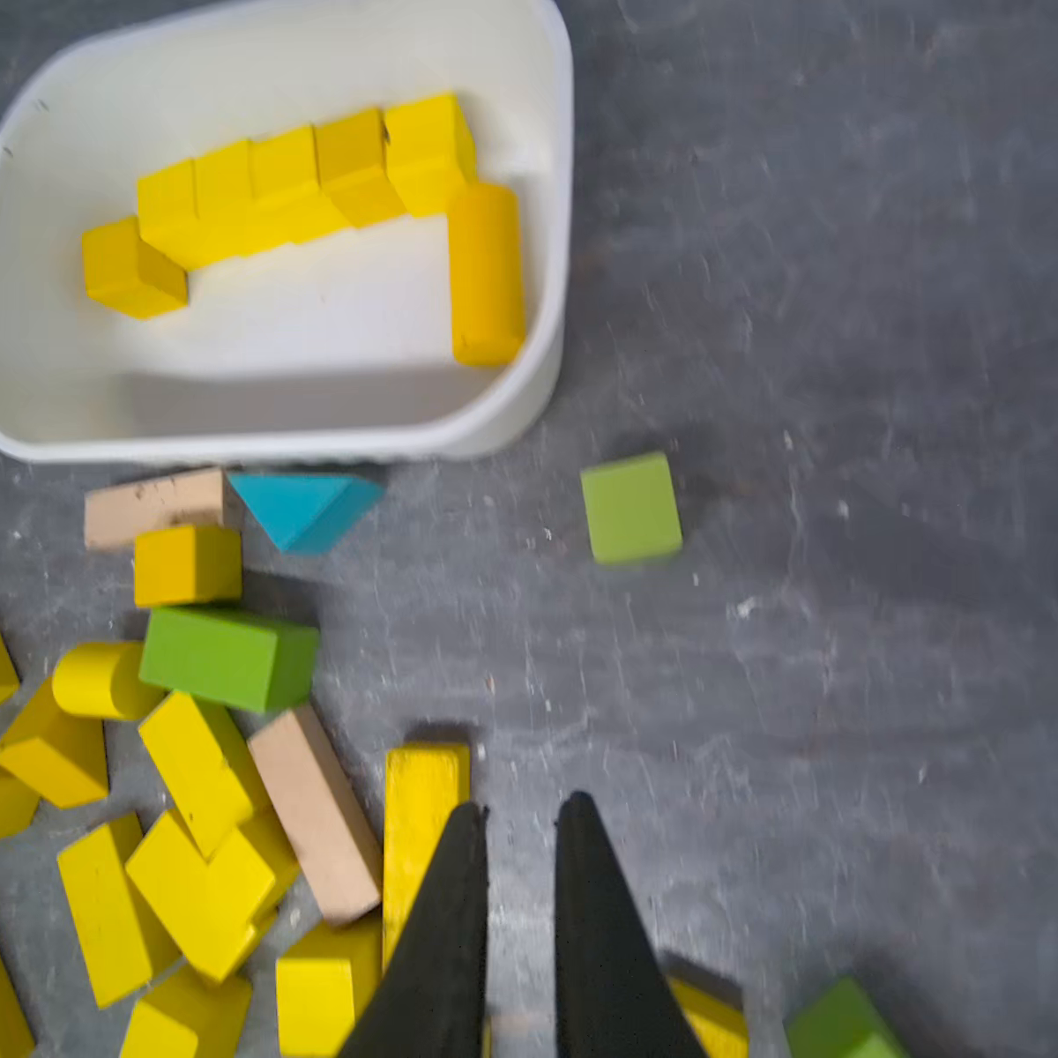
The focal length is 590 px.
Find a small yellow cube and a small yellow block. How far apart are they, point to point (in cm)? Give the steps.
Small yellow cube: at (189, 556), depth ≈ 24.3 cm
Small yellow block: at (137, 280), depth ≈ 26.6 cm
Difference across the image ≈ 12.0 cm
Depth difference = 26.6 − 24.3 = 2.3 cm
Total distance = √(difference across the image² + depth difference²) = √(12.0² + 2.3²) = 12.2 cm
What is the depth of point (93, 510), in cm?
27.6
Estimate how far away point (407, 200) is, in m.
0.258
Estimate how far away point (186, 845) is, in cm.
24.0
